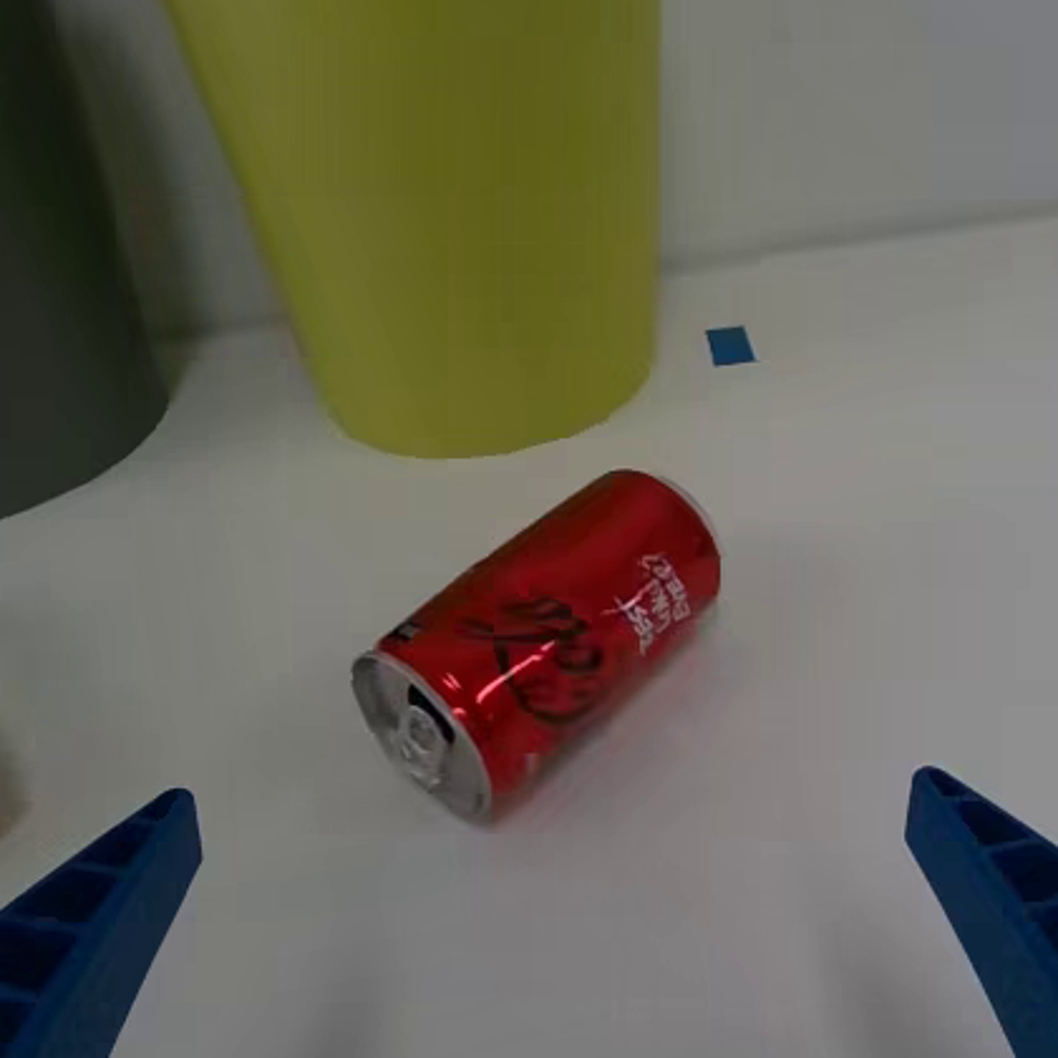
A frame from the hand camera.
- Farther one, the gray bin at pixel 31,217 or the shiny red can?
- The gray bin
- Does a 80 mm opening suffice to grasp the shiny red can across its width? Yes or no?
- Yes
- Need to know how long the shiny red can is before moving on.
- 112 mm
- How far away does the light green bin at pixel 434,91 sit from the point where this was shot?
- 327 mm
